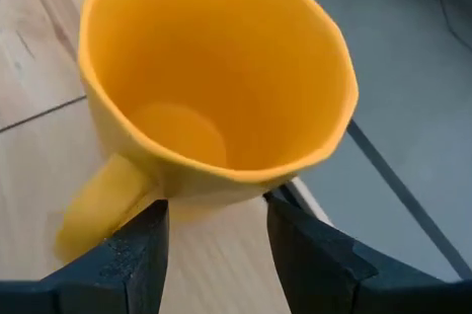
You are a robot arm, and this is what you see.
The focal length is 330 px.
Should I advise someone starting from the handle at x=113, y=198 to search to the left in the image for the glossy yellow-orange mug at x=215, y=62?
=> no
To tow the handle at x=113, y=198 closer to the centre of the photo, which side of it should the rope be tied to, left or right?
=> right
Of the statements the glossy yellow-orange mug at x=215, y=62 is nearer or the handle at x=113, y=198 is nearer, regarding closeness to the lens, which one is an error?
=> the glossy yellow-orange mug is nearer
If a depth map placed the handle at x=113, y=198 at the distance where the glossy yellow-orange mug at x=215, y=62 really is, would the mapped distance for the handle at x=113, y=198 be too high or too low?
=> too high
